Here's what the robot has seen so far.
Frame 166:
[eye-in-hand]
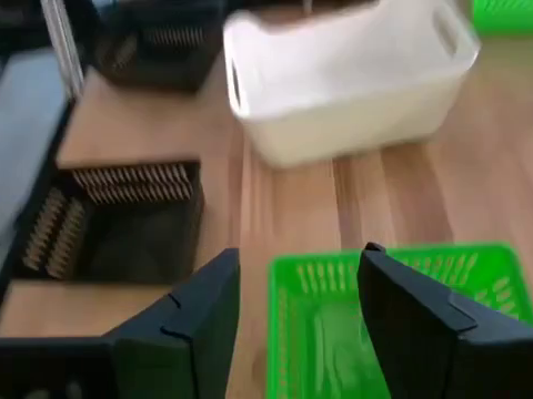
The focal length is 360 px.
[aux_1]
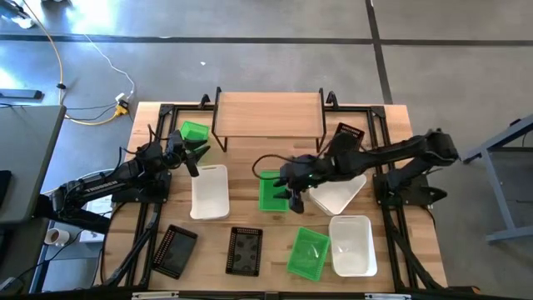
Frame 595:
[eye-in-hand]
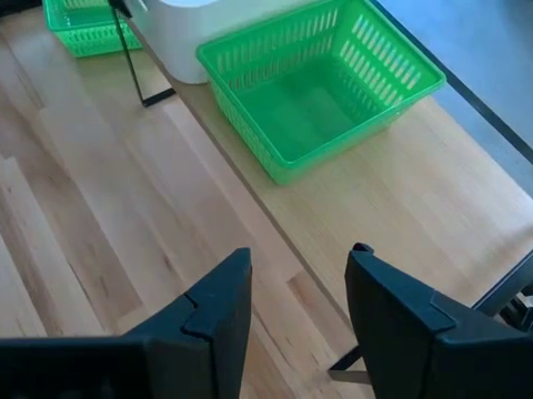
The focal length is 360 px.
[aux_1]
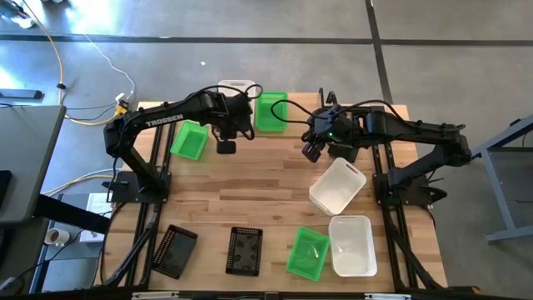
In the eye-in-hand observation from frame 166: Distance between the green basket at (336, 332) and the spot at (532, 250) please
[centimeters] 16.2
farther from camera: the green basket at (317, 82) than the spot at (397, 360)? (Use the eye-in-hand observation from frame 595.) yes
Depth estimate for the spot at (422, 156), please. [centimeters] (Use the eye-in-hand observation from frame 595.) 30.7
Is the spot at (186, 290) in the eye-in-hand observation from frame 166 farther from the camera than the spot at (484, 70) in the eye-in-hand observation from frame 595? no
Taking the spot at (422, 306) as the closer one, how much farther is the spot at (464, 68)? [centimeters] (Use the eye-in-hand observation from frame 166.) 19.9
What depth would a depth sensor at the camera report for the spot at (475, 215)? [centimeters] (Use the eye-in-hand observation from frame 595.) 29.0
